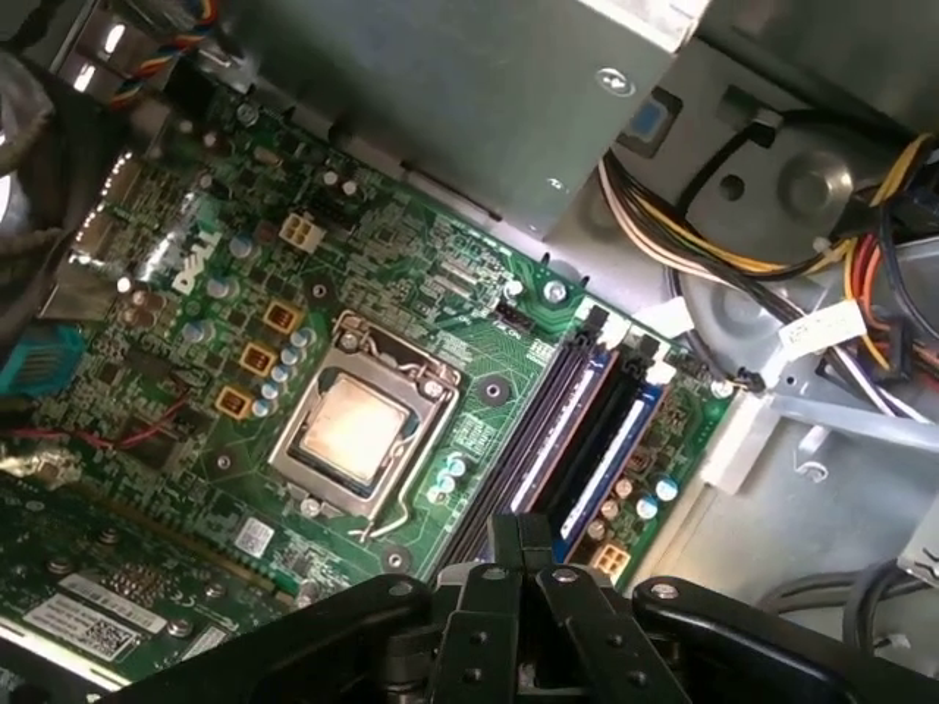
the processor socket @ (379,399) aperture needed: 5.0 cm
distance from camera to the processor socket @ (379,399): 21.4 cm
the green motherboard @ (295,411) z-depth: 21.5 cm
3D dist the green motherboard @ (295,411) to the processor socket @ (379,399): 3.2 cm
